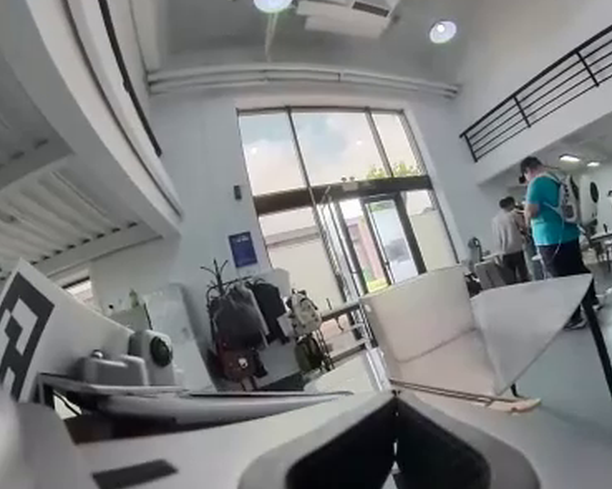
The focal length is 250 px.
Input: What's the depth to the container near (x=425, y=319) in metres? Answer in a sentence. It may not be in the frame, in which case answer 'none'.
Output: I'd estimate 0.69 m.
